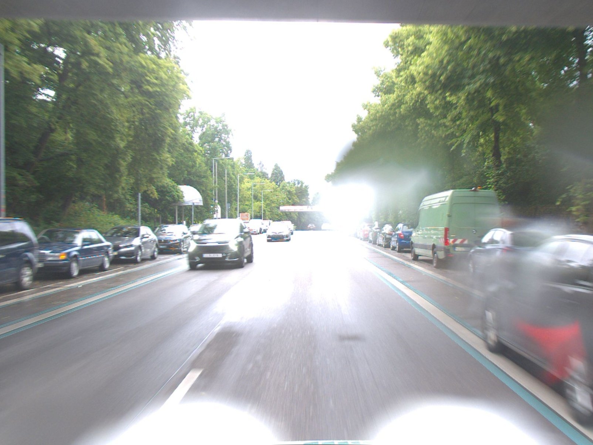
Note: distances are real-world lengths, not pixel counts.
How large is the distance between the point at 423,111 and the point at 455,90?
14734 mm

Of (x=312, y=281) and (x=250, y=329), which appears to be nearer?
(x=250, y=329)

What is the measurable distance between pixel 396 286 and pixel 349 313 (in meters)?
4.73

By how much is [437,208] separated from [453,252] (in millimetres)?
2448

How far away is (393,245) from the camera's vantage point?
111ft

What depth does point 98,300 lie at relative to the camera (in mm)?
12602

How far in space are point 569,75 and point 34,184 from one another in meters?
21.3

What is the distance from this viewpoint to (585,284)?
4867 millimetres

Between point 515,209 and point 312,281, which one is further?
point 515,209

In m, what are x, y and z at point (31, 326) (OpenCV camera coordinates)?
(-4.10, 1.54, 9.45)

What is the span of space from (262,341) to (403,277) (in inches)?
385

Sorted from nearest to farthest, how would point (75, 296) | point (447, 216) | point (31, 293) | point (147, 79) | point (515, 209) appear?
point (75, 296) → point (31, 293) → point (447, 216) → point (147, 79) → point (515, 209)

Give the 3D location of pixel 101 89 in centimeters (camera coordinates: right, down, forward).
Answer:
(-725, -473, 2257)

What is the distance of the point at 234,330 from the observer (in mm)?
8484

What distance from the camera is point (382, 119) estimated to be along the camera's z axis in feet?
110

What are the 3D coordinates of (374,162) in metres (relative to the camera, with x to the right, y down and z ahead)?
(6.29, -4.62, 48.00)

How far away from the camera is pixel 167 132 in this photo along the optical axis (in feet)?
84.5

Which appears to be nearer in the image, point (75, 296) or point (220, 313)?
point (220, 313)

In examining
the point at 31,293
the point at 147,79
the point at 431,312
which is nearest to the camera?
the point at 431,312

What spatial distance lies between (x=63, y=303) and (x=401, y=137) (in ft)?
79.8

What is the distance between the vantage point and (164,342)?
7.79 metres

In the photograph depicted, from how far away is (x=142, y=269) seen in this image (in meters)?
21.3

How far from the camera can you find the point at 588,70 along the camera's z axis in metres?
14.5
